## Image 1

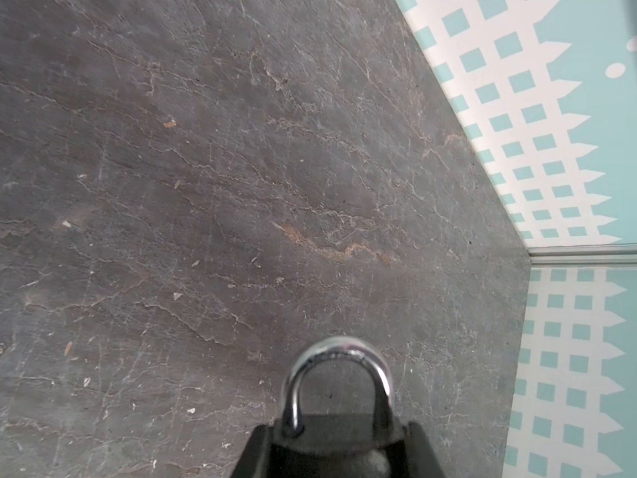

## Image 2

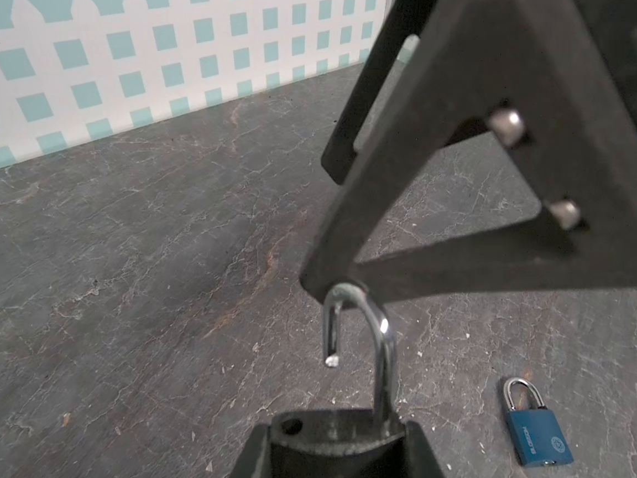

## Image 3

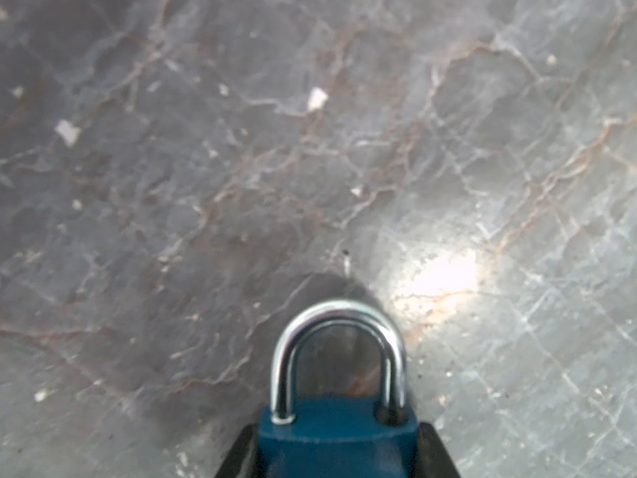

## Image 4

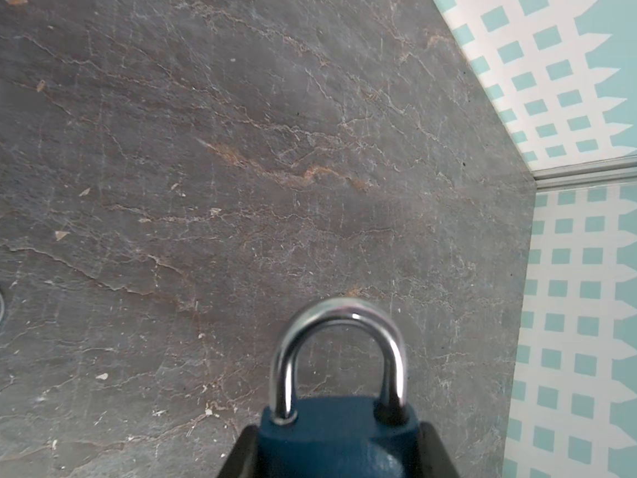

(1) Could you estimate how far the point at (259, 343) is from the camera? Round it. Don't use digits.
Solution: twenty-eight centimetres
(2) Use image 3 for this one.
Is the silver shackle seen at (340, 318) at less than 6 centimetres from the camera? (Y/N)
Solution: N
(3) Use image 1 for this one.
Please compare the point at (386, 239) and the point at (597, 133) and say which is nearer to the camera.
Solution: the point at (386, 239)
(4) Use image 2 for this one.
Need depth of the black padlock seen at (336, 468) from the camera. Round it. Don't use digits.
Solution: eight centimetres
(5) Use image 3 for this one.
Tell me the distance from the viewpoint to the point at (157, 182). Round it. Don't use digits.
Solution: eight centimetres
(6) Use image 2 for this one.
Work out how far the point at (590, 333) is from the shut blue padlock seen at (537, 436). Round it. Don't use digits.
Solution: fourteen centimetres
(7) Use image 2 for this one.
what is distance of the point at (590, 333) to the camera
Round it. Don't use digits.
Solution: thirty-five centimetres
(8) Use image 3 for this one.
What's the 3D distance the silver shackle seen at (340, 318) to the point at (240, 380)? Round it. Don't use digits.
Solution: three centimetres
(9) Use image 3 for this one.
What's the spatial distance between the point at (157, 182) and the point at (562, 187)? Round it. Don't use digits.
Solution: ten centimetres
